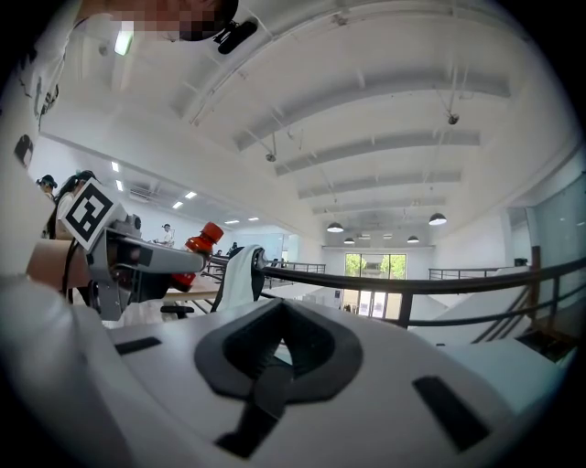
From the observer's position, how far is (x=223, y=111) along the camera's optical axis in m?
2.051

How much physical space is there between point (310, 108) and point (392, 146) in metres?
2.009

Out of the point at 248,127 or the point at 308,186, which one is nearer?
the point at 248,127

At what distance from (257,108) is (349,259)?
6111 millimetres

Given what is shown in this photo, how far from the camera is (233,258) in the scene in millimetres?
934

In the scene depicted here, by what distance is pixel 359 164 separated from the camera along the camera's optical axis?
330.3 centimetres

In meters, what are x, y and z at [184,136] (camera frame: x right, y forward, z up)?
(-2.166, 2.108, 1.990)

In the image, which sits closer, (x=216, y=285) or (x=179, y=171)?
(x=216, y=285)

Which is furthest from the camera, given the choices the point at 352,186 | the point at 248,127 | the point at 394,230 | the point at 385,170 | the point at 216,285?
the point at 394,230

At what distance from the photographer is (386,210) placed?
4.714 m

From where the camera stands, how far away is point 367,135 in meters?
2.439

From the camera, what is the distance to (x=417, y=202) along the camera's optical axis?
148.62 inches

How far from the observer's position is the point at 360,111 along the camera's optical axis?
192.4 centimetres

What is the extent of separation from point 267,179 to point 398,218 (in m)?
5.334

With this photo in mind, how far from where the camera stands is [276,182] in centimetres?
429.1

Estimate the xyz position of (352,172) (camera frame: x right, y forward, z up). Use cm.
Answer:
(188.7, 369.0, 178.1)

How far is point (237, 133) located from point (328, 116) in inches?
78.68
